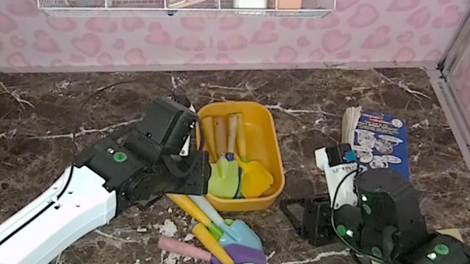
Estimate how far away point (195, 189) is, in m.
0.713
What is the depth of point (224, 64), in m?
1.262
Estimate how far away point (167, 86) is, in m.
1.208
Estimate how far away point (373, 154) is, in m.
1.037
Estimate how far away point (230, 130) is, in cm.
105.7
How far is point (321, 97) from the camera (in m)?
1.177
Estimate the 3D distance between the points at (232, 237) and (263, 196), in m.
0.101
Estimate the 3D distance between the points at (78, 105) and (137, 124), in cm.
15.6
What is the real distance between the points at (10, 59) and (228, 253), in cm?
74.4
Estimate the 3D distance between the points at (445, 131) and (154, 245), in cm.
69.4
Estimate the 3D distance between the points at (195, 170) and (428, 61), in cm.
85.3
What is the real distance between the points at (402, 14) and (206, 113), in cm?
52.8
